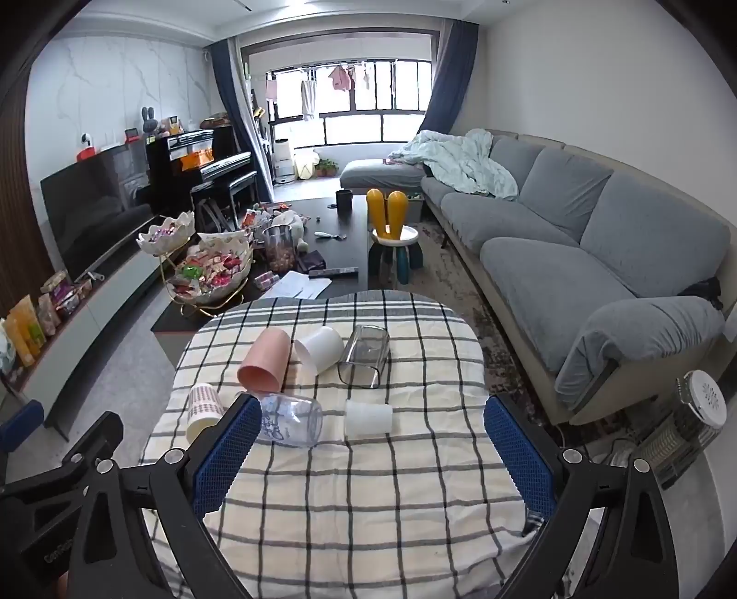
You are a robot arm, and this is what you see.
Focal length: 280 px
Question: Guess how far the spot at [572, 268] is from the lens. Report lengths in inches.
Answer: 35.2 inches

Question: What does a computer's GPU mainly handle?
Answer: Graphics and parallel computation.

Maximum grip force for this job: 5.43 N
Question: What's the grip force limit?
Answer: 5.43 N

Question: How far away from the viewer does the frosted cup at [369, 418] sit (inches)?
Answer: 14.1 inches

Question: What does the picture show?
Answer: A robot's grippers reach over a checked cloth with several cups on it, in a living room with a long grey sofa, a TV and a piano.

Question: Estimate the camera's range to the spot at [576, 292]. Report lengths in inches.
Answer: 30.0 inches

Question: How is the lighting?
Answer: Bright daylight from the window, plus a ceiling light.

